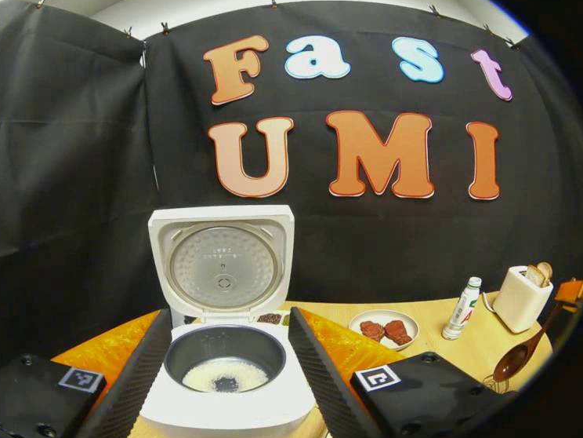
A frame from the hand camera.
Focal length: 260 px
Measured from the camera, the surface at (163, 123) is 89.7 centimeters away.
The surface at (248, 20) has a depth from the camera of 73.9 centimeters.
The camera's distance to the surface at (394, 300) comes out to 86.0 centimeters.
The depth of the surface at (337, 224) is 84.5 centimeters.
Along the camera's viewing axis, the surface at (237, 119) is 83.8 centimeters out.
